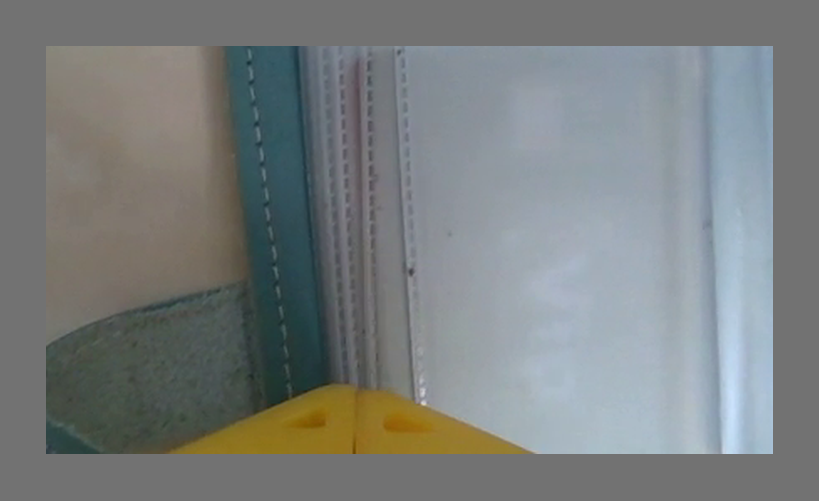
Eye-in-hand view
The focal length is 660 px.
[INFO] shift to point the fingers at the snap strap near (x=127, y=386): Left 33 mm and up 4 mm
